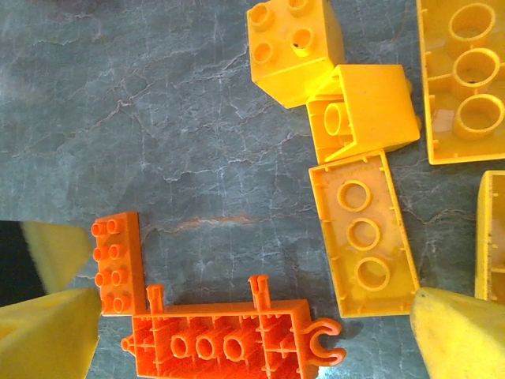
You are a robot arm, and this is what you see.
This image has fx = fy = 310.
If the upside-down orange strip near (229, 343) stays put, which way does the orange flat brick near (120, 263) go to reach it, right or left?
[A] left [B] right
B
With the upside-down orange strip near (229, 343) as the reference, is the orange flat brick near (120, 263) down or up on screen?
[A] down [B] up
B
